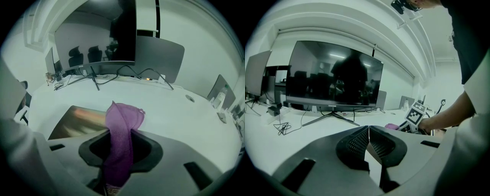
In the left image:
the point at (73, 127) camera distance: 5 inches.
the point at (142, 77) camera range: 13 inches.
the point at (125, 137) camera range: 3 inches.
the point at (119, 109) camera range: 4 inches.
the purple cloth at pixel (123, 122) range from camera: 4 inches.
nearer item, the point at (105, 85) vs the point at (139, 94): The point at (139, 94).
the point at (82, 77) range from camera: 14 inches.
